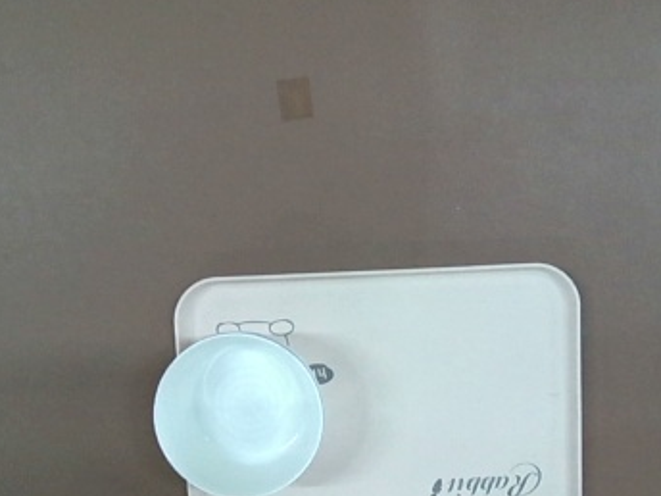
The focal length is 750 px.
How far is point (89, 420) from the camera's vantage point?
581 millimetres

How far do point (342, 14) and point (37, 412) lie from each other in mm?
383

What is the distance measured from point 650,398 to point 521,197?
0.610 feet

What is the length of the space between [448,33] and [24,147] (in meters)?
0.327

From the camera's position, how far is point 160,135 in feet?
1.883

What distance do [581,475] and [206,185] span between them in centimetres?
36.5

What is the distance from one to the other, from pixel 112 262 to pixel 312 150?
0.174 metres

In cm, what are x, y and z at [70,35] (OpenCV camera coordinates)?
(-19.1, -15.5, 57.7)

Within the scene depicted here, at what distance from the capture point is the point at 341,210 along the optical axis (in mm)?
567

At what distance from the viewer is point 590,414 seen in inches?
21.99

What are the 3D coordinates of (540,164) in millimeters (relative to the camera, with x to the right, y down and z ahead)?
(157, -62, 558)

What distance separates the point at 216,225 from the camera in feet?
1.879

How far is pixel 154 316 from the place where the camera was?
57.7 centimetres

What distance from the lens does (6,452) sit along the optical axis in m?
0.585

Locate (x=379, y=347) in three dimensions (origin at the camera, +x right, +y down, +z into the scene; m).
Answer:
(0.038, 0.076, 0.565)

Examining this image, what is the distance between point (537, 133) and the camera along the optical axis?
0.558m

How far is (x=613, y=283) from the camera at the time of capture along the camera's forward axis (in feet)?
1.824

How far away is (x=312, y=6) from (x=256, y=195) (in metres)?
0.142
